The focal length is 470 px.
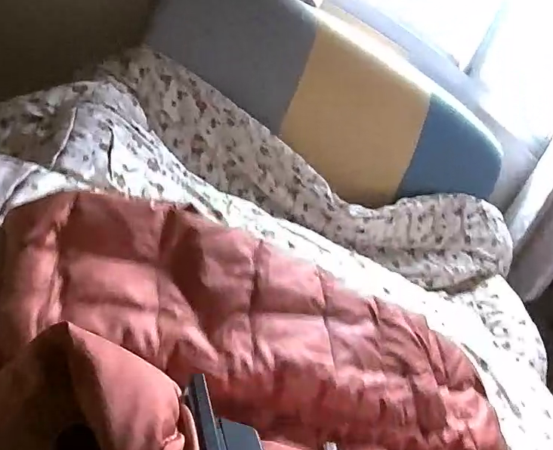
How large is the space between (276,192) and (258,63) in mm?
312

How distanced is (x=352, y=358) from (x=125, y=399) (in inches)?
12.24

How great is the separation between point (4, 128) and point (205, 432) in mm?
733

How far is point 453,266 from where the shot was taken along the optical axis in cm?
130.6

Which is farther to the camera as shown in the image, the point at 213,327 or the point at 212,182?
the point at 212,182

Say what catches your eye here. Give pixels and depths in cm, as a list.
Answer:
- crumpled floral duvet (270, 166): 109.2 cm
- orange quilted jacket (255, 329): 33.5 cm

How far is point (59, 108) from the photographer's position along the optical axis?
71.0 cm

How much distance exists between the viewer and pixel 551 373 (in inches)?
65.66

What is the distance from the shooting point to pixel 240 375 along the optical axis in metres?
0.297

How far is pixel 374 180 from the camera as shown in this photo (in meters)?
1.234

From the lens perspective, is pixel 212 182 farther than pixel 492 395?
Yes

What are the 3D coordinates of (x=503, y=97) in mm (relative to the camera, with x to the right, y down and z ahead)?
(903, -497, 1614)

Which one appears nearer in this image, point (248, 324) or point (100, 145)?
point (248, 324)

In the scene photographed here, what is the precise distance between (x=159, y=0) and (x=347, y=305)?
88.7 centimetres

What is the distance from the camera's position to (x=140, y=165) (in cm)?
69.6

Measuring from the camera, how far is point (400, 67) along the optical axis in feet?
4.013

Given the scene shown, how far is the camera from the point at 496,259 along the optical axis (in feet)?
4.377

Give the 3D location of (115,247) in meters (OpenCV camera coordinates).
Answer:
(-0.117, 0.016, 0.326)
